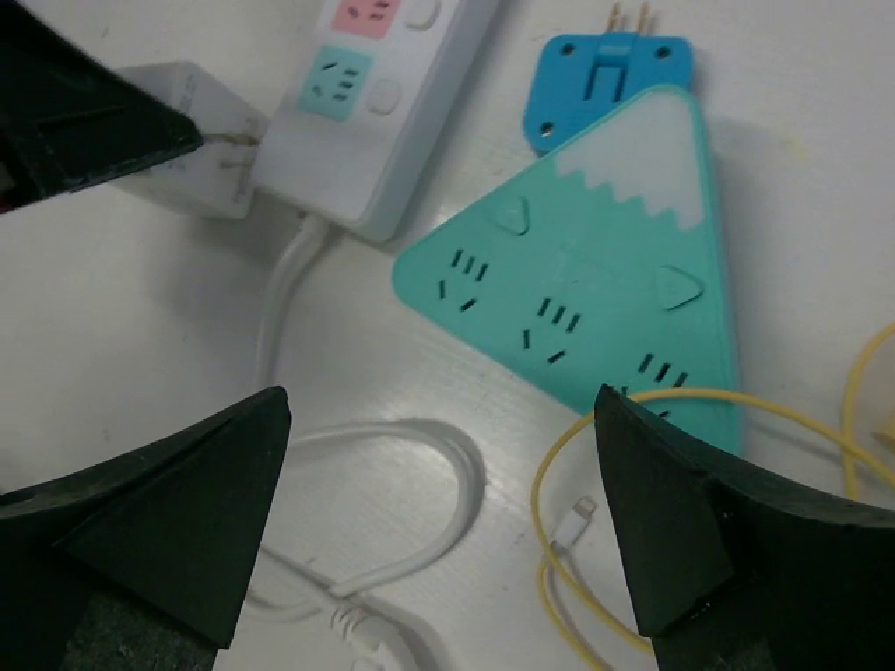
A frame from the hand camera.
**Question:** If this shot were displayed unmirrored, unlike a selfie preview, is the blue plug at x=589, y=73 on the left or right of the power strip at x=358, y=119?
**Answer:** Right.

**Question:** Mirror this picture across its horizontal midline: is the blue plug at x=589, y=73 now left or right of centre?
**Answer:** Right.

